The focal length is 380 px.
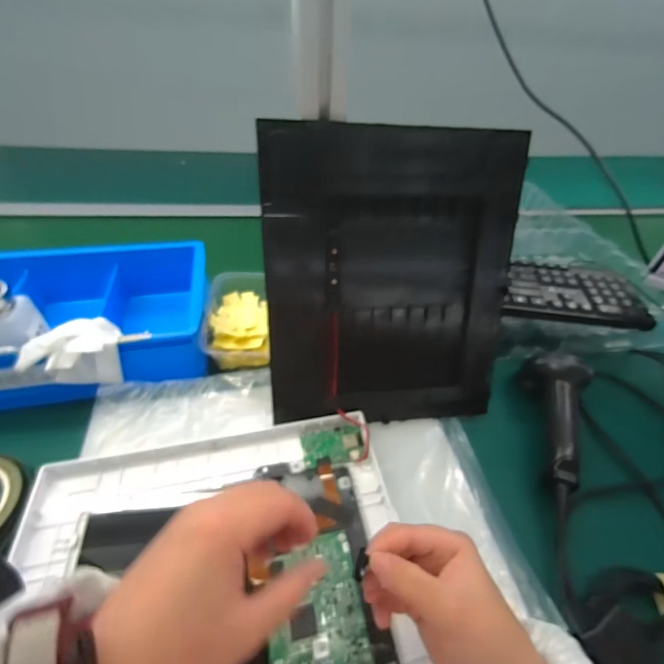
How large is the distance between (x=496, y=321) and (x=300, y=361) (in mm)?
212

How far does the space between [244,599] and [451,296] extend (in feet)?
1.009

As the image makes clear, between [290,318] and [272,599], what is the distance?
0.231 m

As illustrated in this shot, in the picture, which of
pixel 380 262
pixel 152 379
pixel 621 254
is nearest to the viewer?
pixel 380 262

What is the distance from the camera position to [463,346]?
399mm

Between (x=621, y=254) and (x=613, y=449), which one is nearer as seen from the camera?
(x=613, y=449)

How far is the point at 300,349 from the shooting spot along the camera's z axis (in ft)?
1.229

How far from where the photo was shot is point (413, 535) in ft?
0.753

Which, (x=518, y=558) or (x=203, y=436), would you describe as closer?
(x=518, y=558)

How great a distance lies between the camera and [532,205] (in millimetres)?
780

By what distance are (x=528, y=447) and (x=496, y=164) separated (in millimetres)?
295

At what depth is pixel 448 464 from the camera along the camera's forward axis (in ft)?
1.276

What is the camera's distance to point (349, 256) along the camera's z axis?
0.348m

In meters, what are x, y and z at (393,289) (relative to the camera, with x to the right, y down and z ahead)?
(0.061, -0.042, 0.368)

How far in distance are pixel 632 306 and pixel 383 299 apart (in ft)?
1.176

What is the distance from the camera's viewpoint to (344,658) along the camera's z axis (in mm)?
263

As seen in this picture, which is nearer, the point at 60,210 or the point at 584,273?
the point at 584,273

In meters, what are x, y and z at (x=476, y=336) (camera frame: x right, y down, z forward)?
(0.156, 0.005, 0.397)

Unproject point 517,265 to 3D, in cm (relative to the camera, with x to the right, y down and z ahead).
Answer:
(26.4, -9.4, 52.5)

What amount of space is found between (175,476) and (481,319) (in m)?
0.342

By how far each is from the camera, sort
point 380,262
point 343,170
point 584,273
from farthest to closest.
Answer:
1. point 584,273
2. point 380,262
3. point 343,170

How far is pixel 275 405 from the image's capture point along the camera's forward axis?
392mm

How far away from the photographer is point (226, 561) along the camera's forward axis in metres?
0.166
